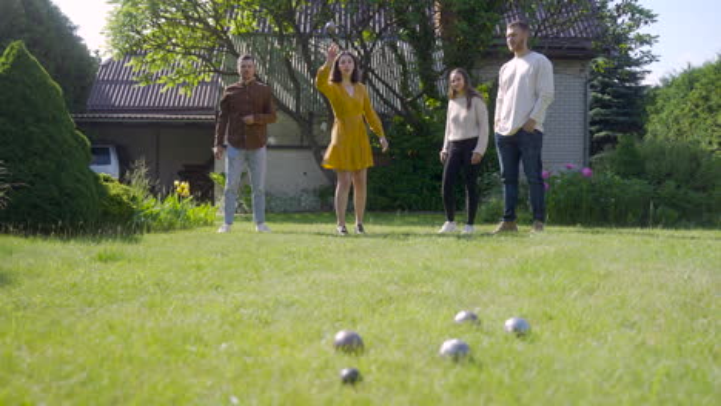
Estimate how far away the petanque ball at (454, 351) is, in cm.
215.0
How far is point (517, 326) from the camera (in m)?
2.480
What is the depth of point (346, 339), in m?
2.254
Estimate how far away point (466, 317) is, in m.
2.604
